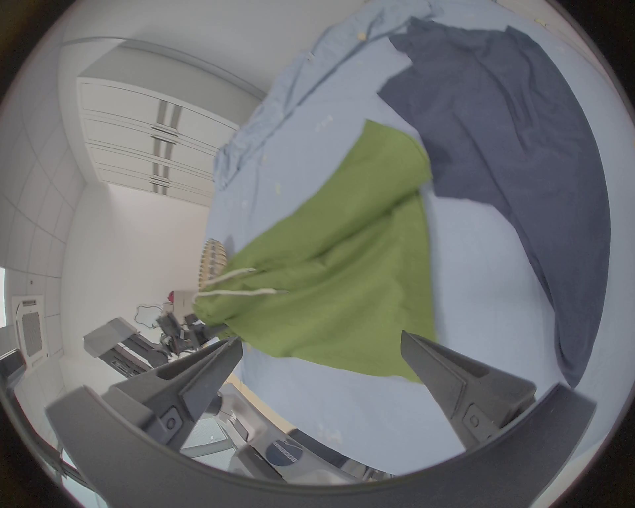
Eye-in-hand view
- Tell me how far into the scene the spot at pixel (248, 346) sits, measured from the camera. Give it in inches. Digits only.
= 16.5
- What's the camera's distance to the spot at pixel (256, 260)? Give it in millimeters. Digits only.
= 278
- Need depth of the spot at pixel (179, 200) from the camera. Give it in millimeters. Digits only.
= 1841
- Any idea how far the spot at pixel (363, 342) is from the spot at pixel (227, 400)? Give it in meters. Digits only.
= 0.520
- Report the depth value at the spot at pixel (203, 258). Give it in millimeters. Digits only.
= 708
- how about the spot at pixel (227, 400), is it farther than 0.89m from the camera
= no
